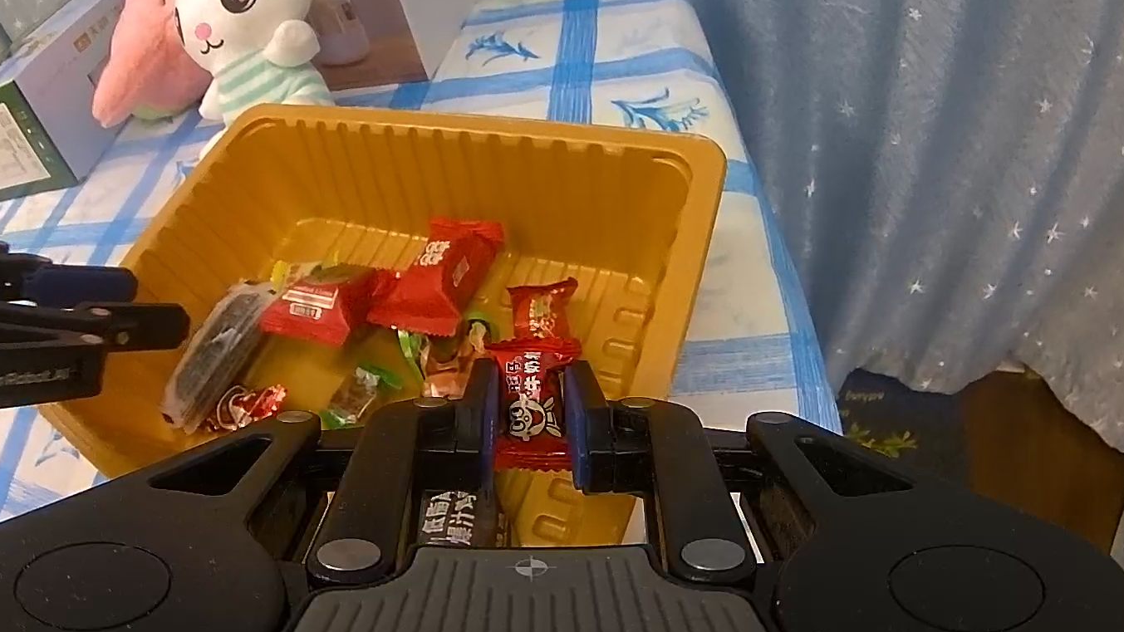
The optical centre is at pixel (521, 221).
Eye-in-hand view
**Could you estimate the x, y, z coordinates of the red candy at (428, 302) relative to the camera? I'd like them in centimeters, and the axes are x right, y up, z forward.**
-4.4, -3.3, 26.4

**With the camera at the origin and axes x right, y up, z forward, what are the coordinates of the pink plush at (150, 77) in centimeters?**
-32.4, 12.8, 45.0

